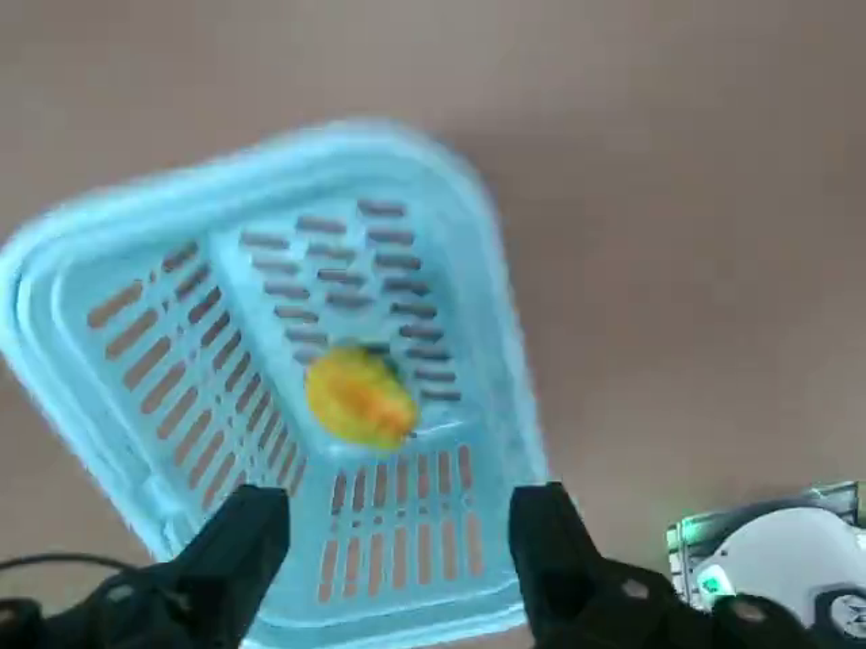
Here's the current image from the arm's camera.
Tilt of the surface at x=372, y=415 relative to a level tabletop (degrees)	13°
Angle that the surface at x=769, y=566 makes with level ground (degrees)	81°
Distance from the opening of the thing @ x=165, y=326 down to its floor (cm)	17.9 centimetres
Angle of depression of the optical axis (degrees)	63°
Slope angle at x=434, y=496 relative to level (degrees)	85°
